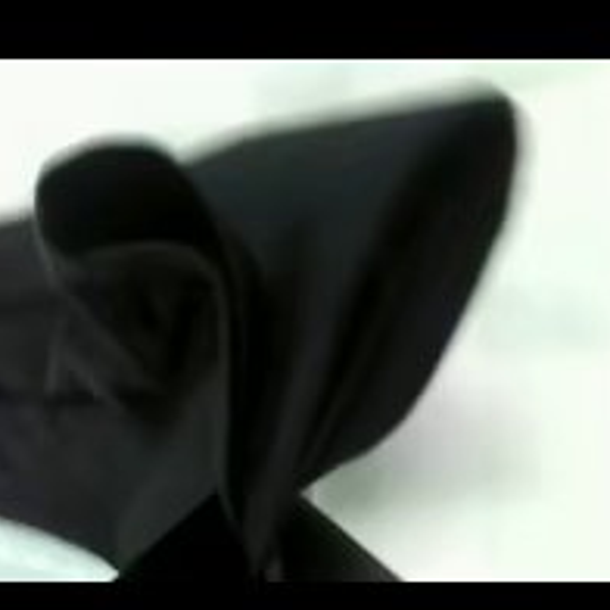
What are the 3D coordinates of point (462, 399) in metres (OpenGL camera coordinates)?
(0.053, -0.032, -0.245)

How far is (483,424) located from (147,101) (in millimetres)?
185

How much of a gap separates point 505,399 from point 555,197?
0.214 ft

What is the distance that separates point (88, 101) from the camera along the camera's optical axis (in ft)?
1.042

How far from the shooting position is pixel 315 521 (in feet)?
0.531

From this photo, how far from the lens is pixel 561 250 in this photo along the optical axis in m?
0.218

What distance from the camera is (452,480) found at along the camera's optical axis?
0.252 m

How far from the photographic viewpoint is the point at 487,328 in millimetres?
235

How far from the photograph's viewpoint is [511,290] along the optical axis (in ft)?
0.750

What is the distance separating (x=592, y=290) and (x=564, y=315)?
0.011m

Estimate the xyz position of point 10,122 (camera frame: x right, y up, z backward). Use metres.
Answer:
(-0.145, 0.090, -0.351)

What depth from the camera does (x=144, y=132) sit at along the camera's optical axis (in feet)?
0.989

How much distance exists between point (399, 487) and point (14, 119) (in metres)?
0.254

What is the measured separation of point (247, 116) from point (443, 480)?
15.1 centimetres

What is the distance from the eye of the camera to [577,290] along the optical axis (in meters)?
0.218

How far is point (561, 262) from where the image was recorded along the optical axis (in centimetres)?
21.9

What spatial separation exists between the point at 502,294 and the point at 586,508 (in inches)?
2.87

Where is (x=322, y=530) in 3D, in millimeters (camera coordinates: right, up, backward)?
(4, -49, -154)
